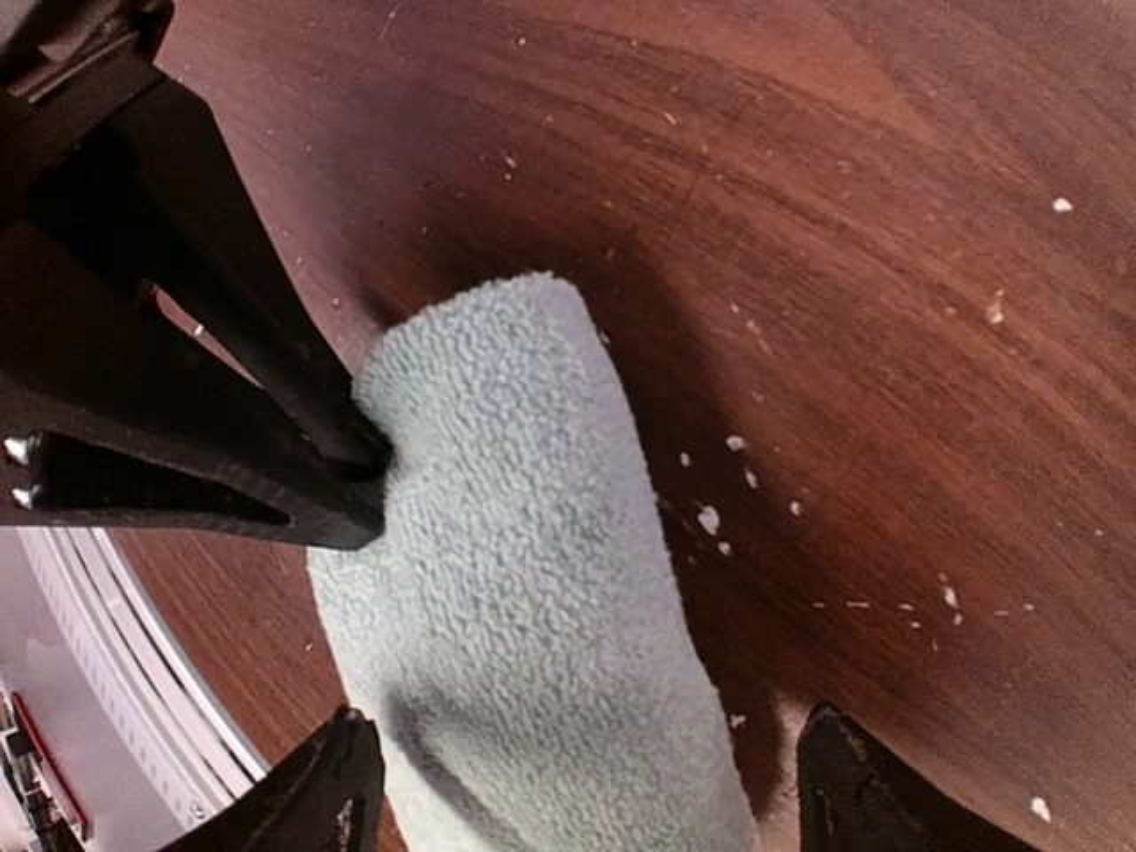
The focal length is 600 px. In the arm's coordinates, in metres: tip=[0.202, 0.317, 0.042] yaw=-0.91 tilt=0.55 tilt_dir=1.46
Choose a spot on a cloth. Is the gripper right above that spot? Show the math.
Cloth: at (510, 639)
Where the gripper would land: (586, 744)
Gap right in the image ≈ -0.007 m
Gap up in the image ≈ 0.023 m
Image right, in the arm's axes = (cos(yaw), sin(yaw)) = (cos(-0.91), sin(-0.91)) = (0.614, -0.790)
Image up, in the arm's axes = (-sin(yaw), cos(yaw)) = (0.790, 0.614)
Move = gap right × image right + gap up × image up = -0.007 × (0.614, -0.790) + 0.023 × (0.790, 0.614) = (0.014, 0.020) m
Target = tip + move = (0.202, 0.317) + (0.014, 0.020) = (0.216, 0.337) m
Length of the move = √(0.014² + 0.020²) = 0.024 m
Lined up (within 0.02 m)? 0.024 ≥ 0.02, so no
